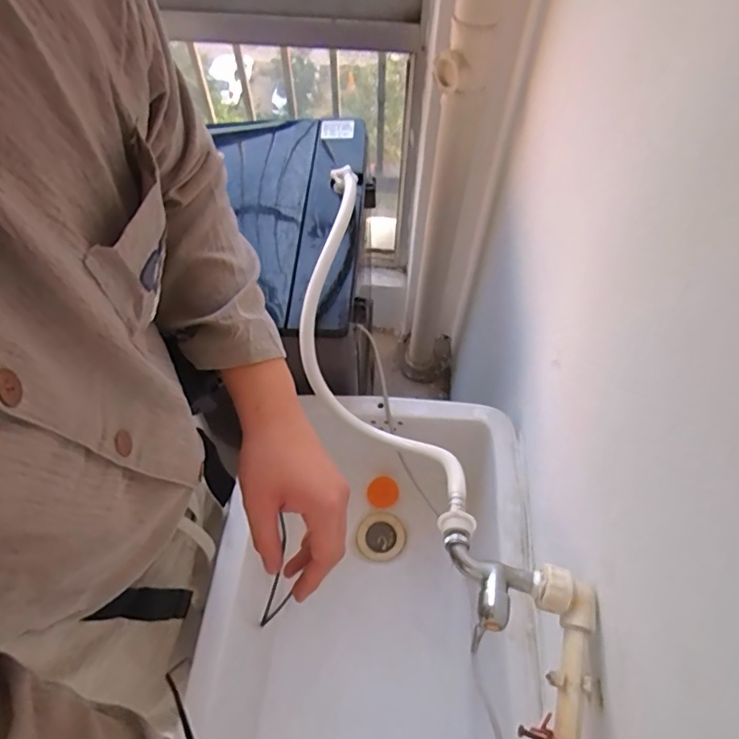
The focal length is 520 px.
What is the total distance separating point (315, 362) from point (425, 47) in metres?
0.760

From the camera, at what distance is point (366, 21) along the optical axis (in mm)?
1075

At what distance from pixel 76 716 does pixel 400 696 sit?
0.559m

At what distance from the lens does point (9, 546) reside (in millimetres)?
270

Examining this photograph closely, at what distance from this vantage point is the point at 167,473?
0.344 metres

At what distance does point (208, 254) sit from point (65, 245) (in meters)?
0.190

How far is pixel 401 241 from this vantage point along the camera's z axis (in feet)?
5.273

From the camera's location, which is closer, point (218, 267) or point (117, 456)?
point (117, 456)

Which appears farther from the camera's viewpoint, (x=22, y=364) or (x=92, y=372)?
(x=92, y=372)

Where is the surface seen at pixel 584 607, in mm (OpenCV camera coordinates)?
(188, 207, 456)

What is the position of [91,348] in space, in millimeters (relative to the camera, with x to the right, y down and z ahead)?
(-147, -11, 276)

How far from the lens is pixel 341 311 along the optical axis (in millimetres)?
758

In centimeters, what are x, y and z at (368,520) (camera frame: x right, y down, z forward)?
(-0.2, 26.2, 90.7)

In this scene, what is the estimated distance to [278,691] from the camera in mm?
769

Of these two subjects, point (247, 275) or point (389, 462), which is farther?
point (389, 462)

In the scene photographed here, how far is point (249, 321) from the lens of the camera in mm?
426

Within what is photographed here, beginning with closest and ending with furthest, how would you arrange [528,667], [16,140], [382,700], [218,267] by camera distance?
[16,140] → [218,267] → [528,667] → [382,700]

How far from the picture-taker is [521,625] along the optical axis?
0.631 metres

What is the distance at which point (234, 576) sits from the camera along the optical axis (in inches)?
27.49

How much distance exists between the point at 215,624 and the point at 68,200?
1.924ft

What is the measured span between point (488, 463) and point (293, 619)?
1.317 ft

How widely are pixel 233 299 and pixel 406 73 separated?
3.114ft

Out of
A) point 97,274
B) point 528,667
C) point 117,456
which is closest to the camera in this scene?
point 97,274
